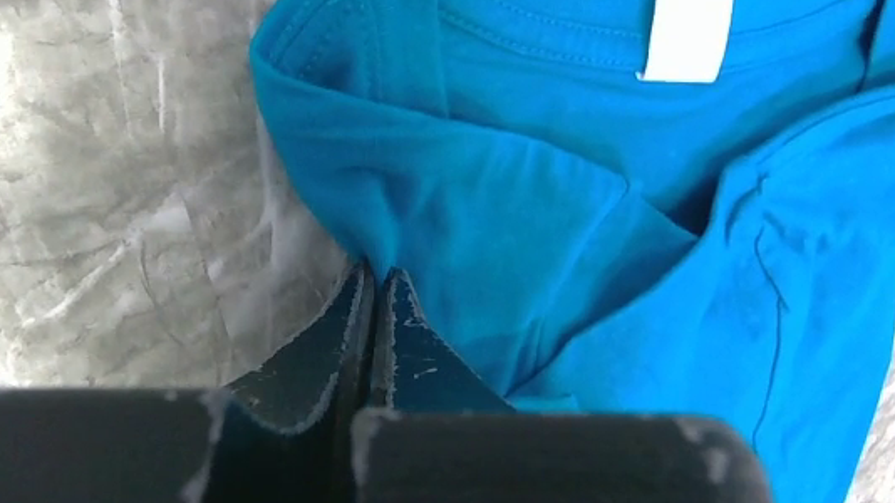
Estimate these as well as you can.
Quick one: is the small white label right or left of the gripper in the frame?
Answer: right
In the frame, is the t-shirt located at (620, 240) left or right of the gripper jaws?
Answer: right
